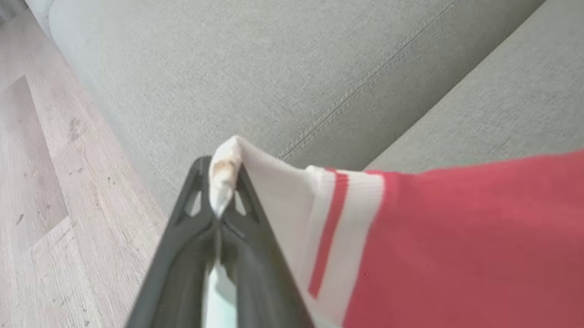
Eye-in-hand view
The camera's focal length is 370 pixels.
In camera coordinates, the spot at (552, 23) has a depth of 13.1 in.
Looking through the camera, the spot at (583, 95) is about 10.5 in away.
The picture puts the spot at (269, 47) at a depth of 17.1 in.
The segment joining the spot at (583, 95) and the spot at (434, 36) has a length of 7.3 in.
Relative to the camera, the spot at (434, 36) sits at a depth of 16.7 in.
